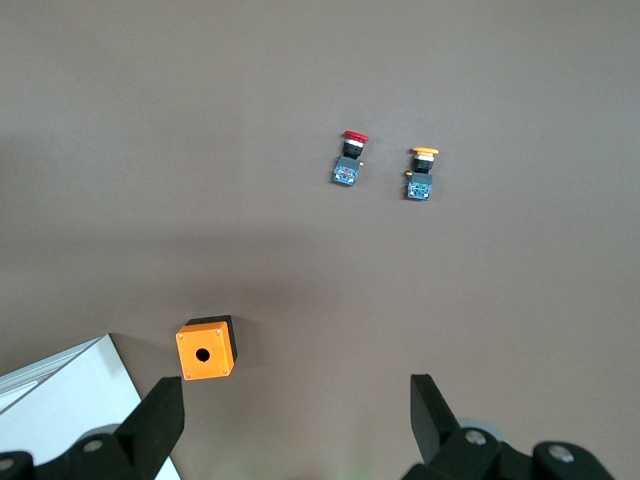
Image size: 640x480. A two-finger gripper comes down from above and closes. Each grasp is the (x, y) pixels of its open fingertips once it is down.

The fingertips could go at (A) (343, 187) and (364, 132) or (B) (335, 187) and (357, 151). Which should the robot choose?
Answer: A

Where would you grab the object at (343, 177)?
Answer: [[333, 153], [366, 164]]

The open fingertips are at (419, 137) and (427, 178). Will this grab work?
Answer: No

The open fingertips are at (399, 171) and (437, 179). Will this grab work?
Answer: Yes

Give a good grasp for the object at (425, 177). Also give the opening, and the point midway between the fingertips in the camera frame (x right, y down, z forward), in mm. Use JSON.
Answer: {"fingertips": [[402, 171], [435, 177]], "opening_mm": 52, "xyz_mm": [148, -103, 593]}

